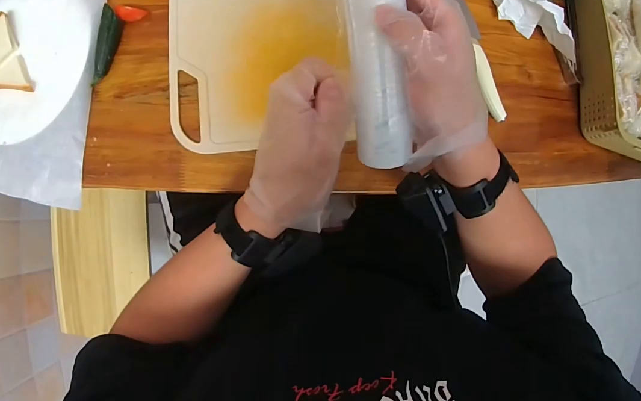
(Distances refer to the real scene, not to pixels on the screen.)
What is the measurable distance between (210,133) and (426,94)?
0.262m

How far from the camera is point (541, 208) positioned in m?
1.235

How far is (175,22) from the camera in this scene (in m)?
0.401

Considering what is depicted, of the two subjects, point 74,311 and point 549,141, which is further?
point 74,311

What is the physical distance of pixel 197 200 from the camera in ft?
1.840

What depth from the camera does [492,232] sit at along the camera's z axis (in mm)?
339

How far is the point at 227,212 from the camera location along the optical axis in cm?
33.0

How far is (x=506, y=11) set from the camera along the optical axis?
42.8cm

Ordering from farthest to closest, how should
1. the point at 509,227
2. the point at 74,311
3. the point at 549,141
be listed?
the point at 74,311 > the point at 549,141 > the point at 509,227

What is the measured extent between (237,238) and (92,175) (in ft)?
0.760

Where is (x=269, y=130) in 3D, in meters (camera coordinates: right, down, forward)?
(-0.041, -0.056, 0.295)

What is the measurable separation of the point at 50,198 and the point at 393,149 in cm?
42.0

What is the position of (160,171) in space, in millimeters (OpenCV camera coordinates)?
(-187, -31, 408)

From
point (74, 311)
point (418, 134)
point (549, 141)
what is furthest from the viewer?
point (74, 311)

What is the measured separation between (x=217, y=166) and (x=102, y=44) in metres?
0.218

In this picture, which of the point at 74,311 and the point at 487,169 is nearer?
the point at 487,169

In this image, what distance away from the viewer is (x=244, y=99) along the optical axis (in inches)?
16.14

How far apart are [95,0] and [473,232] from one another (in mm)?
532

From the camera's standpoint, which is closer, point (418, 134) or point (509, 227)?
point (418, 134)

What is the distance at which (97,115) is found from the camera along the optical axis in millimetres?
397

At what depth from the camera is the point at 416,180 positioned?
330mm

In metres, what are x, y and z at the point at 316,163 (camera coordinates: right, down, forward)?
(-0.003, -0.028, 0.281)

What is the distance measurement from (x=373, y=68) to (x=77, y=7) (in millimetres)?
406
